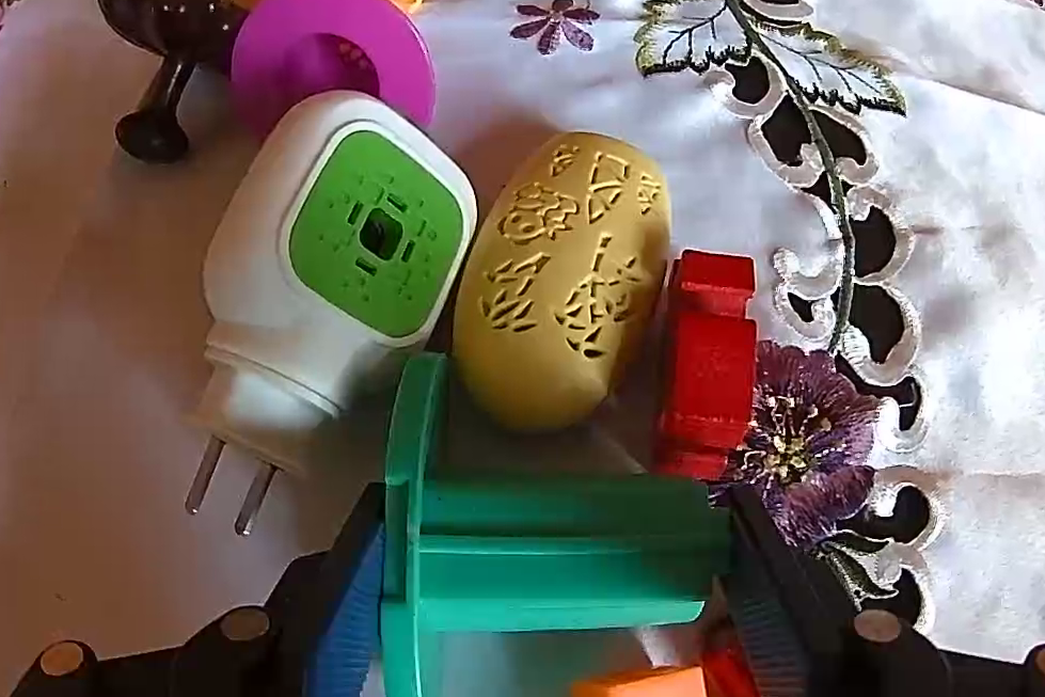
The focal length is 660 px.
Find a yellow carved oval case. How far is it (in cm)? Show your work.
Location: (561, 280)
Opposite edges: (468, 258), (654, 308)
Size in pixels = √((654 − 468)² + (308 − 258)²) = 193 px
Physical size ≈ 4.1 cm
Distance = focal length × physical size ÷ size in pixels = 660 × 4.1 ÷ 193 = 14.0 cm
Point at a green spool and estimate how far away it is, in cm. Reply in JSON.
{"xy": [529, 554], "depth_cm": 10.0}
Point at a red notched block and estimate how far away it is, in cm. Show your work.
Location: (706, 361)
Opposite edges: (666, 362), (755, 370)
Size in pixels = √((755 − 666)² + (370 − 362)²) = 89 px
Physical size ≈ 1.8 cm
Distance = focal length × physical size ÷ size in pixels = 660 × 1.8 ÷ 89 = 13.3 cm
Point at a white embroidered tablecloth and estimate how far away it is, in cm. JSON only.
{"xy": [946, 239], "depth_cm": 17.5}
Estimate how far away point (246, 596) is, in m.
0.125
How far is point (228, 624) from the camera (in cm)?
7.0
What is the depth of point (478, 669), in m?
0.123
